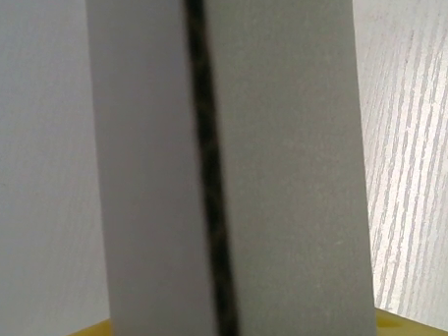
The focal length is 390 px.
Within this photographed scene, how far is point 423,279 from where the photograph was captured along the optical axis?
0.521 feet

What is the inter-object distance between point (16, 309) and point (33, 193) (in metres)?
0.05

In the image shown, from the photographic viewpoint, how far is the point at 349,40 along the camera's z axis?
0.06 meters

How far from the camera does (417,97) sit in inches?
6.30

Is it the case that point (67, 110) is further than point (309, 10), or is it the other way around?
point (67, 110)

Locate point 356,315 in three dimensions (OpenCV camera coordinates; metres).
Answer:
(0.021, 0.024, 0.060)

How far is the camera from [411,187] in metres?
0.16

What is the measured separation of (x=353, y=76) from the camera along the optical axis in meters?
0.06

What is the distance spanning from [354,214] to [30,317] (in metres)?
0.15

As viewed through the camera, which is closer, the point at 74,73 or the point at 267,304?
the point at 267,304

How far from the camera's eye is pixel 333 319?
0.06 metres

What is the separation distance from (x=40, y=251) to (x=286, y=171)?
0.13 metres

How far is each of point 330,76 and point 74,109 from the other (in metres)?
0.12

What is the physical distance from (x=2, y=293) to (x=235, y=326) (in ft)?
0.46

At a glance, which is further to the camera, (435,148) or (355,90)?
(435,148)

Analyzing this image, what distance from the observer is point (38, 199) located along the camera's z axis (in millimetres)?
158

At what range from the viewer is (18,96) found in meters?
0.16

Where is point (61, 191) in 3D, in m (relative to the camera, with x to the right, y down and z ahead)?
(-0.065, 0.010, 0.158)

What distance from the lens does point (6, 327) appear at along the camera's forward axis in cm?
15.7

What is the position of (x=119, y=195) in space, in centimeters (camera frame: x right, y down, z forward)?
(-1.7, 0.4, 6.3)
